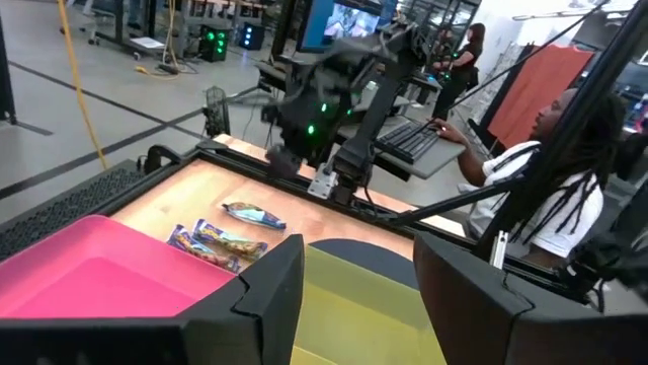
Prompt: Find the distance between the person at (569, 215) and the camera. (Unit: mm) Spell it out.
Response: seven hundred seventy-seven millimetres

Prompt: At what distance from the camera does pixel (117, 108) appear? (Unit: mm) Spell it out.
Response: two thousand seven hundred seventy-three millimetres

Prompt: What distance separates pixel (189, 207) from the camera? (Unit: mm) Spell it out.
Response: six hundred twenty-eight millimetres

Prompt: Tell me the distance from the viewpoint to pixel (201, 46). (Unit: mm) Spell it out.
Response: four thousand seven hundred two millimetres

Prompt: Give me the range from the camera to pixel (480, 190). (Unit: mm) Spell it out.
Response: seven hundred thirty-one millimetres

